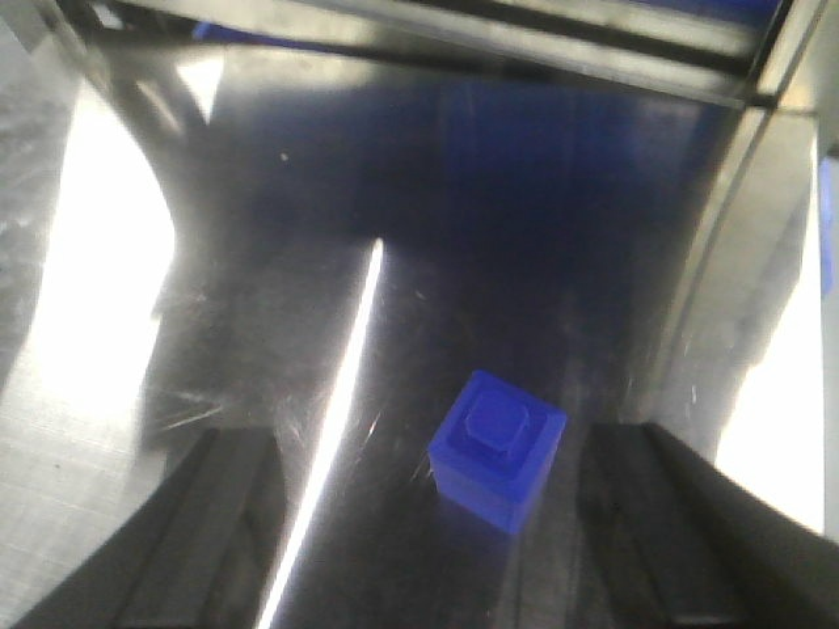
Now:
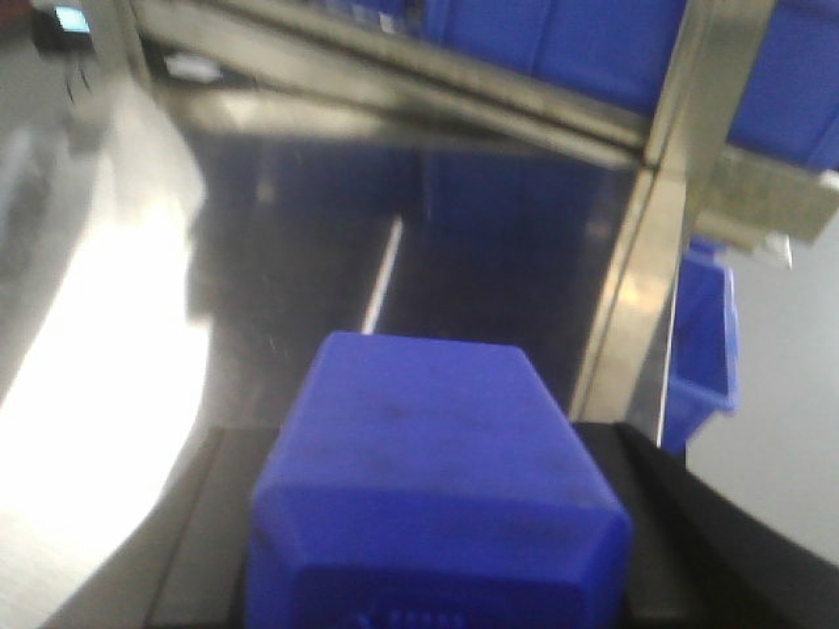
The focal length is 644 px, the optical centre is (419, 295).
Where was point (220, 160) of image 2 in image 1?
[190, 181]
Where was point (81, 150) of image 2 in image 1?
[13, 192]
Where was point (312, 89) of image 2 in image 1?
[286, 30]
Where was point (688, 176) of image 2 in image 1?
[817, 113]
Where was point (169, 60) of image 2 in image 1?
[93, 6]
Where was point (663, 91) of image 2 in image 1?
[790, 4]
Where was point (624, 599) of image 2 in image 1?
on the gripper
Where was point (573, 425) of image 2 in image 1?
on the gripper
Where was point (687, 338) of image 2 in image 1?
hidden
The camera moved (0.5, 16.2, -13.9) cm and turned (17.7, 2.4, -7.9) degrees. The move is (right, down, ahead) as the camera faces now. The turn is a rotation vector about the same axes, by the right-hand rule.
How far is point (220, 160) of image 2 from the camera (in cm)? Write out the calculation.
Same point in image 1: (190, 181)
Lens distortion: small
Corrected for the turn = (190, 181) rotated by (-17.7, -2.4, 7.9) degrees = (167, 348)
Disparity in y = 348 − 160 = 188 px
Pixels from centre = 348 − 295 = 53 px
Depth = (focal length × move down − pixels from centre × move ahead) / disparity = (644 × 16.2 − 53 × (-13.9)) / 188 = (10432.8 − (-736.7)) / 188 = 11169.5 / 188 = 59.4 cm
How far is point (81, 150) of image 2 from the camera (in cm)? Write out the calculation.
Same point in image 1: (13, 192)
Lens distortion: small
Corrected for the turn = (13, 192) rotated by (-17.7, -2.4, 7.9) degrees = (-15, 334)
Disparity in y = 334 − 150 = 184 px
Pixels from centre = 334 − 295 = 39 px
Depth = (focal length × move down − pixels from centre × move ahead) / disparity = (644 × 16.2 − 39 × (-13.9)) / 184 = (10432.8 − (-542.1)) / 184 = 10974.9 / 184 = 59.6 cm
